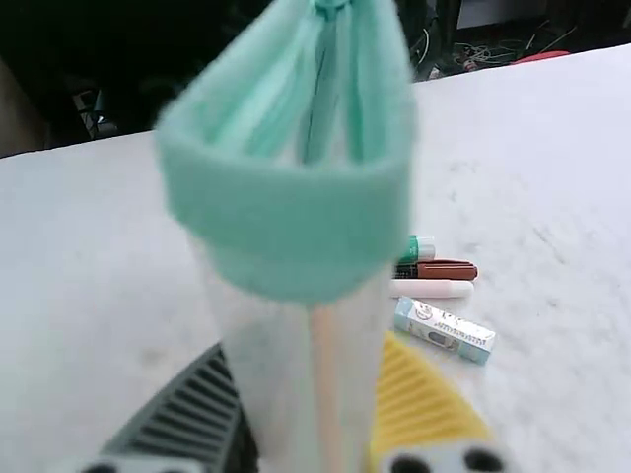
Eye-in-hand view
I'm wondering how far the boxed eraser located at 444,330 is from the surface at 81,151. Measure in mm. about 384 mm
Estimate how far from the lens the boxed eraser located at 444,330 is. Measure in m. about 0.267 m
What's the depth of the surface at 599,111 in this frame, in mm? about 466 mm
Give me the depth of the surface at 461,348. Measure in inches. about 10.5 in
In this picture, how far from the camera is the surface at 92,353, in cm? about 28.2 cm
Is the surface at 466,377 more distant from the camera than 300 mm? no
